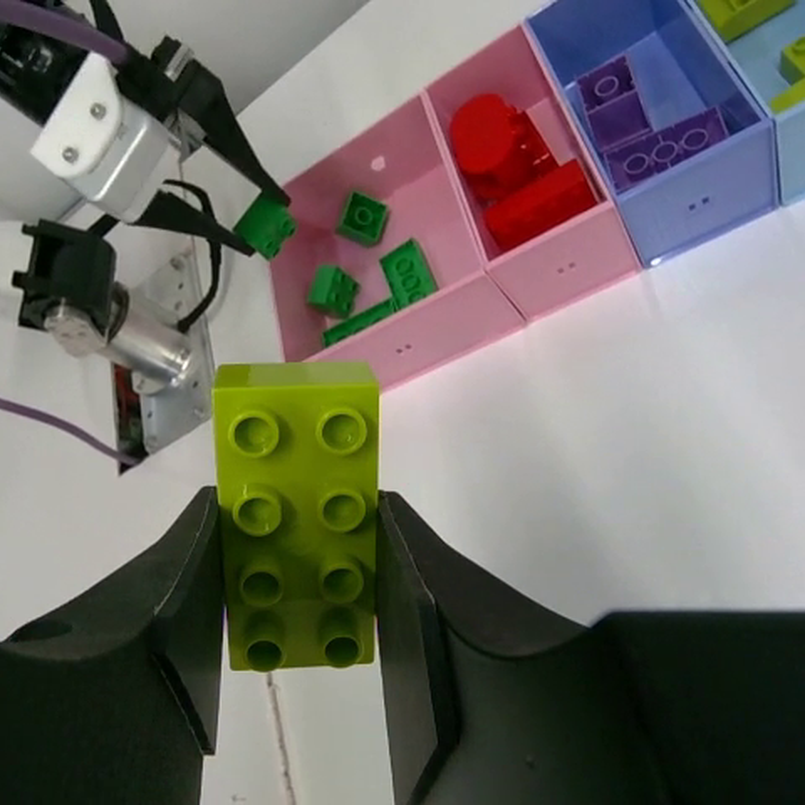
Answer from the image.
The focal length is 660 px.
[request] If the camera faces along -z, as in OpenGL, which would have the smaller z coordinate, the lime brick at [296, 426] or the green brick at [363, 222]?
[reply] the green brick
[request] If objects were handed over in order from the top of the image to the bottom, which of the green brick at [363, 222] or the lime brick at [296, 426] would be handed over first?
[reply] the green brick
